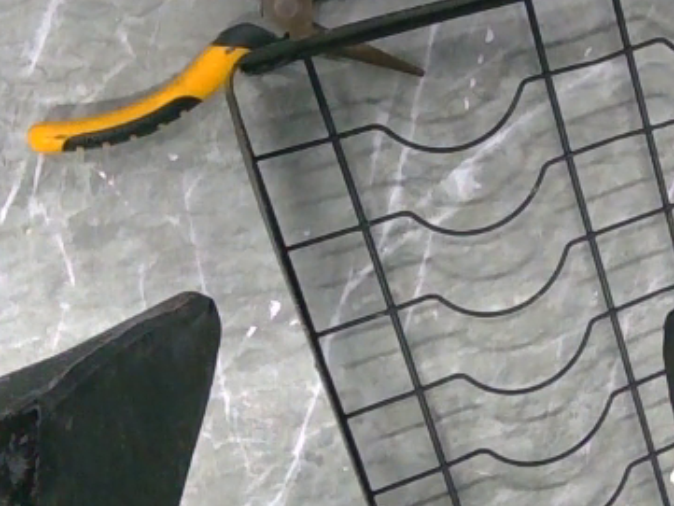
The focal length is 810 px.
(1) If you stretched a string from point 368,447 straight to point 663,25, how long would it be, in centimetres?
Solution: About 22.8 cm
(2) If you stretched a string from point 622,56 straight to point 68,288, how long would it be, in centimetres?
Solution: About 24.9 cm
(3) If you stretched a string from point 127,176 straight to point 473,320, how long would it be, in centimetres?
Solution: About 15.3 cm
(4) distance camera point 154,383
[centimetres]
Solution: About 12.7 cm
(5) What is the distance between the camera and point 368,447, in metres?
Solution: About 0.354 m
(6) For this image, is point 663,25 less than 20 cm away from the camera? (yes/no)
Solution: No
